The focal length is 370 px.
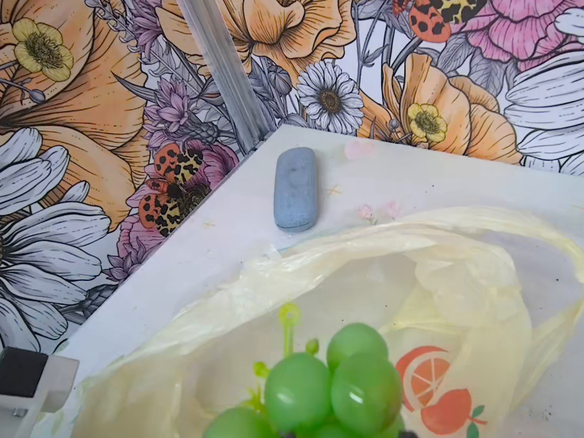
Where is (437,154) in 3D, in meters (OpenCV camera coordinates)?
(0.217, -0.087, 0.520)

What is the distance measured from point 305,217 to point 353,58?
8.96 inches

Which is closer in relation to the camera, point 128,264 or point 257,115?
point 128,264

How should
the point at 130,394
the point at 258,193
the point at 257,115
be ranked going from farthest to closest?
1. the point at 257,115
2. the point at 258,193
3. the point at 130,394

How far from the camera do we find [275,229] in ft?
1.74

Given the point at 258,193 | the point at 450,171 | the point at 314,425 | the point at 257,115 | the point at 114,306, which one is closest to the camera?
the point at 314,425

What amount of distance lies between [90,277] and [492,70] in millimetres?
617

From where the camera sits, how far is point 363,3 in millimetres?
468

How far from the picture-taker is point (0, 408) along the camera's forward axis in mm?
252

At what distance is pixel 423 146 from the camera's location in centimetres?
54.5

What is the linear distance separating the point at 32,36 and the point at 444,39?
19.17 inches

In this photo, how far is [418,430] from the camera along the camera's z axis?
0.882ft

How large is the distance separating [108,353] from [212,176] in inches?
13.67

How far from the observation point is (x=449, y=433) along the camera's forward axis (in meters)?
0.25

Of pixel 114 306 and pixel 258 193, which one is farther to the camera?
pixel 258 193

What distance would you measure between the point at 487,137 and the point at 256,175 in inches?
14.35

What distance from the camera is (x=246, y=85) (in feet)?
2.31

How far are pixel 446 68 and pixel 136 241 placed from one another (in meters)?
0.53

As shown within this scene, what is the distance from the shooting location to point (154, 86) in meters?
0.62

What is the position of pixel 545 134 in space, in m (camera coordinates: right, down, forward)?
(0.311, -0.097, 0.415)

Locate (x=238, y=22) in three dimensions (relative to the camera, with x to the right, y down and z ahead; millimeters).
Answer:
(-80, -292, 628)

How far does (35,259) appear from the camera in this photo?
543 millimetres

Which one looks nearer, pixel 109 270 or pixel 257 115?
pixel 109 270
